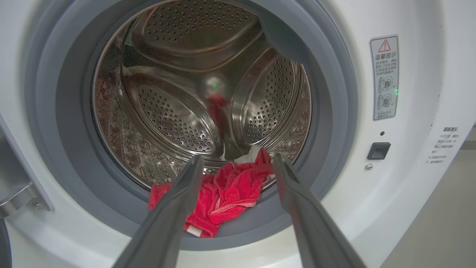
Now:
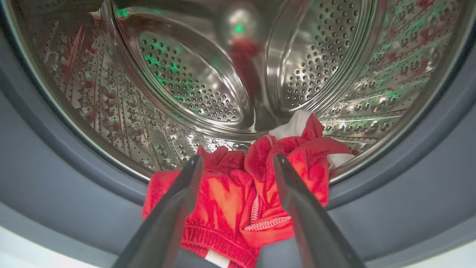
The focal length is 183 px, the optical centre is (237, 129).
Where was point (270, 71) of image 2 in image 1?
[234, 117]
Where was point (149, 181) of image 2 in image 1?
[151, 189]
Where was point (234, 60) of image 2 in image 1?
[209, 109]
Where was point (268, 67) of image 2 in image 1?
[233, 114]
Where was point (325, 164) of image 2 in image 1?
[262, 179]
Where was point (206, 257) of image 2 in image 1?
[187, 230]
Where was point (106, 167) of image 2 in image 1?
[127, 179]
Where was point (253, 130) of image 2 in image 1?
[223, 159]
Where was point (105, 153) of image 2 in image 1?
[126, 170]
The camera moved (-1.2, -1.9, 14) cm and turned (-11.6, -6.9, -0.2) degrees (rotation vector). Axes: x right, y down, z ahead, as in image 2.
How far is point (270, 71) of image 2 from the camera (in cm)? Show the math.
In image 1: (234, 117)
Lens distortion: small
With the camera's turn undone = (234, 117) rotated by (11.6, 6.9, 0.2) degrees = (257, 79)
Parallax in x = 257 - 270 = -13 px
Pixels from centre = 257 - 237 = 20 px
Depth = (focal length · move right - pixels from centre · move ahead) / parallax = (183 · (-1.2) - 20 · 14) / (-13) = (-219.6 - 280) / (-13) = -499.6 / (-13) = 38.4 cm
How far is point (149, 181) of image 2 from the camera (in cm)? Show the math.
In image 1: (151, 189)
Lens distortion: small
With the camera's turn undone = (151, 189) rotated by (11.6, 6.9, 0.2) degrees = (179, 148)
Parallax in y = 148 - 181 = -33 px
Pixels from centre = 148 - 129 = 19 px
Depth = (focal length · move down - pixels from centre · move ahead) / parallax = (183 · (-1.9) - 19 · 14) / (-33) = (-347.7 - 266) / (-33) = -613.7 / (-33) = 18.6 cm
